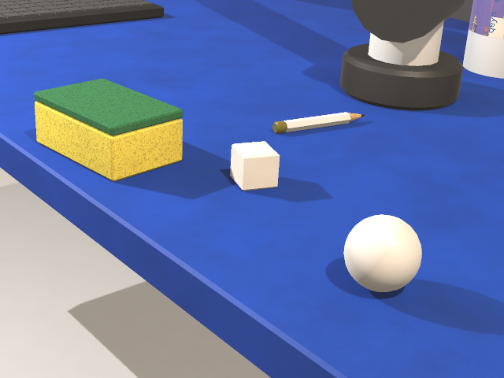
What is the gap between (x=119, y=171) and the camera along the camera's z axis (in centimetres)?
52.1

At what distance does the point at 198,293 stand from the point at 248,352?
4.5 centimetres

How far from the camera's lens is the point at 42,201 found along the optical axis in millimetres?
2290

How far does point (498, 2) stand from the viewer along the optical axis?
0.787 m

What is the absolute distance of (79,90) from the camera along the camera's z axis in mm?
572

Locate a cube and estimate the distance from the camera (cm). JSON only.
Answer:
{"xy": [254, 165], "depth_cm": 51.5}

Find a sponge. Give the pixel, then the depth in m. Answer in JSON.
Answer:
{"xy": [109, 127], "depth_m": 0.508}

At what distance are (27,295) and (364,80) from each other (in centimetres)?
133.5

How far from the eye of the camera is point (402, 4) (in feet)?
2.193

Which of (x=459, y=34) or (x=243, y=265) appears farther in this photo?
(x=459, y=34)

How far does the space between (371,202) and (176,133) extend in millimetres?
142

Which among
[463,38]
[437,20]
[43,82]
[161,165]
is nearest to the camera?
[161,165]

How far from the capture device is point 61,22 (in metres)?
0.904

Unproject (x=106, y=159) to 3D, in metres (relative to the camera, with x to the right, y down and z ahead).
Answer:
(-0.095, -0.019, 0.519)

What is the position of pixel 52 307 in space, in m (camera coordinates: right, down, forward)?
(-0.451, 0.268, 1.794)

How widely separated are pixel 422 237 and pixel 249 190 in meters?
0.118

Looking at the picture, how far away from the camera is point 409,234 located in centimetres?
39.8

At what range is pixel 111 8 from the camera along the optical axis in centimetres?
94.9
